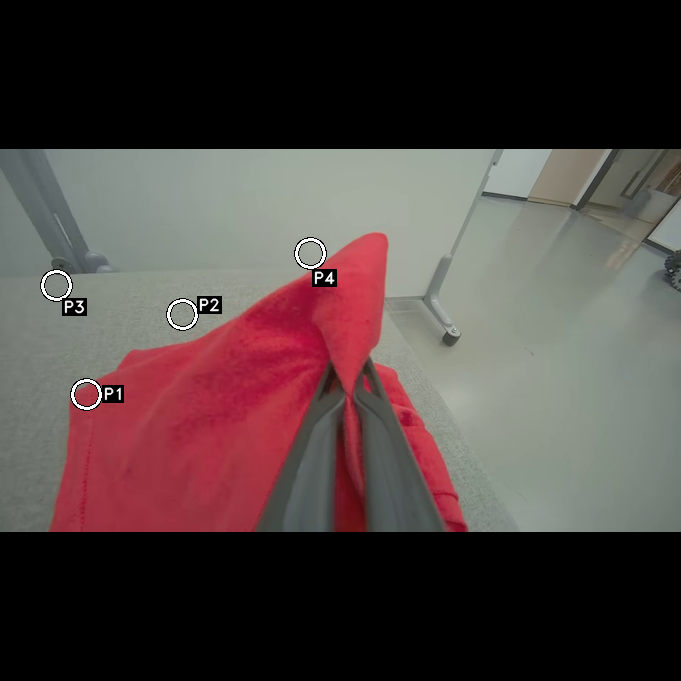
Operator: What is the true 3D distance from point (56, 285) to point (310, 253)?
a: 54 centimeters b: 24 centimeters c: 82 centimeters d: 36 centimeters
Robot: a: 54 centimeters
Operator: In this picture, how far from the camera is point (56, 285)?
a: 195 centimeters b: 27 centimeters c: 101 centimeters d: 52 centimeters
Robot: b: 27 centimeters
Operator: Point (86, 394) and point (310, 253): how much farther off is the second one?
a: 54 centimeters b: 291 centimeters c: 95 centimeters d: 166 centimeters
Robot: a: 54 centimeters
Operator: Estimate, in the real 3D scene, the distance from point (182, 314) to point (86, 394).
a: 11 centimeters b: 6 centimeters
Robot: a: 11 centimeters
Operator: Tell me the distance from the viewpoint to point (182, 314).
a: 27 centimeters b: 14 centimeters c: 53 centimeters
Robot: a: 27 centimeters
